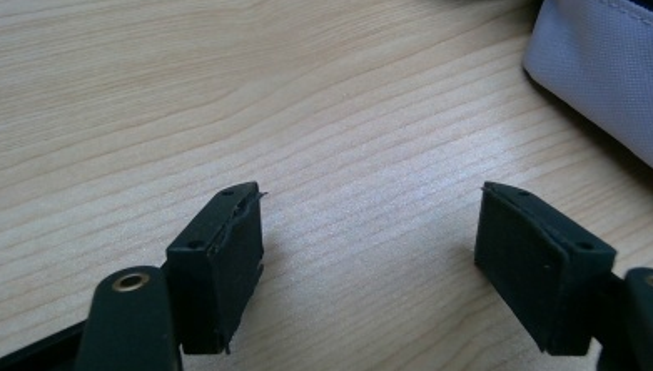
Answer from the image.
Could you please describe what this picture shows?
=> Two black gripper jaws are held over a light wood-grain surface, with part of a greyish fabric item visible in the top right corner.
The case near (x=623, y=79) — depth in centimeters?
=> 11.0
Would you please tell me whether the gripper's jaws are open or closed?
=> The jaws are open.
